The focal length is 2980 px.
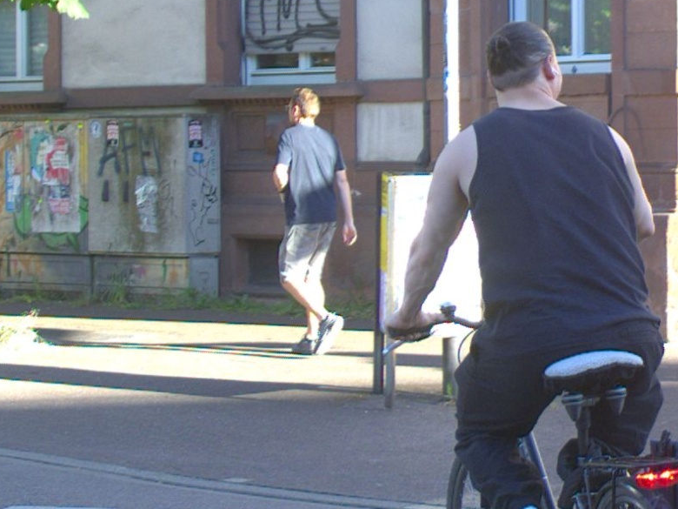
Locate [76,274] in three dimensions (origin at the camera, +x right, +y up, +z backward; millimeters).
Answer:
(-2122, -162, -24188)

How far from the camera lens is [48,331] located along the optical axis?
889 inches

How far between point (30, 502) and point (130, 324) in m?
9.55

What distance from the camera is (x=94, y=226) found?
78.6ft

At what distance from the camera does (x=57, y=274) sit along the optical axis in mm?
24330

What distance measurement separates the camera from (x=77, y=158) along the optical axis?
2407 centimetres

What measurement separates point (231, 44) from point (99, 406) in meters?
6.82

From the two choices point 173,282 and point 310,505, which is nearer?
point 310,505

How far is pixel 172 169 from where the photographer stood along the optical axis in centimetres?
2327

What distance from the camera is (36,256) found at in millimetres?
24528

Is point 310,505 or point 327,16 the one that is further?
point 327,16

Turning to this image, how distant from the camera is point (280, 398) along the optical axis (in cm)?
1751

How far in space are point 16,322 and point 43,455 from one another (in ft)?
26.3

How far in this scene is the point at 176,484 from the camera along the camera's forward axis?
14541mm

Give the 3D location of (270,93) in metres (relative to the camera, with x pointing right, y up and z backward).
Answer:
(-0.54, 1.25, -23.46)

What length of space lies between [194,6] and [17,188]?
259 cm

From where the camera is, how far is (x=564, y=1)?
69.6 feet

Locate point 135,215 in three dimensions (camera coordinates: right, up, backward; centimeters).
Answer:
(-161, 31, -2365)

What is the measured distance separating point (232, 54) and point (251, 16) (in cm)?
39

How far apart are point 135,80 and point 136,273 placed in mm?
1735
